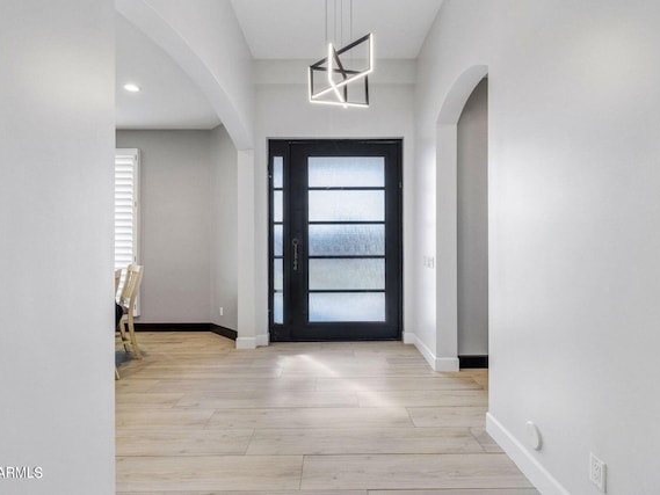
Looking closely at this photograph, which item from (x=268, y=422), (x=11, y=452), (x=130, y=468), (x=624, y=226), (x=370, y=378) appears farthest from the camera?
(x=370, y=378)

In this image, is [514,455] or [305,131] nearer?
[514,455]

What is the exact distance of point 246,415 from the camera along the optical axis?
2.91m

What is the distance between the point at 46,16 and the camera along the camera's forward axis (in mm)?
1334

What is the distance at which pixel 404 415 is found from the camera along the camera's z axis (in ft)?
9.43

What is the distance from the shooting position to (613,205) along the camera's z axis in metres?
1.50

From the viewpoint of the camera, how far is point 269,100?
490 centimetres

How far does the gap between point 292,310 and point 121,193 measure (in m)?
3.12

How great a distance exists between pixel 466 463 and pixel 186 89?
4501mm

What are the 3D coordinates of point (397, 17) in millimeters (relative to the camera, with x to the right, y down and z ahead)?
(631, -2153, 3902)

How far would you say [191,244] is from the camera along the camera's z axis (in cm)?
607

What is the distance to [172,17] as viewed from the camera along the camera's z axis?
233 centimetres

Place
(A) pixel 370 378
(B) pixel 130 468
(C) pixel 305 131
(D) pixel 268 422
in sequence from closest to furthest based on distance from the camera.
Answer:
1. (B) pixel 130 468
2. (D) pixel 268 422
3. (A) pixel 370 378
4. (C) pixel 305 131

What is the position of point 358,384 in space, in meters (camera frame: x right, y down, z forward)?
(0.25, 1.16, 3.53)

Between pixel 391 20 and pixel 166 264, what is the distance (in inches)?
173

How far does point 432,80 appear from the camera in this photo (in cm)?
406

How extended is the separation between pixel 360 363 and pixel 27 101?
3.52 metres

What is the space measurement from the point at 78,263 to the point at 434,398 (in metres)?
2.65

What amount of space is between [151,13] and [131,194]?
14.4 feet

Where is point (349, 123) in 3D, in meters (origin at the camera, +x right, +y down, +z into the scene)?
(0.23, -1.47, 4.92)

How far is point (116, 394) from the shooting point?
338cm

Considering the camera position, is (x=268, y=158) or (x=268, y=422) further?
(x=268, y=158)
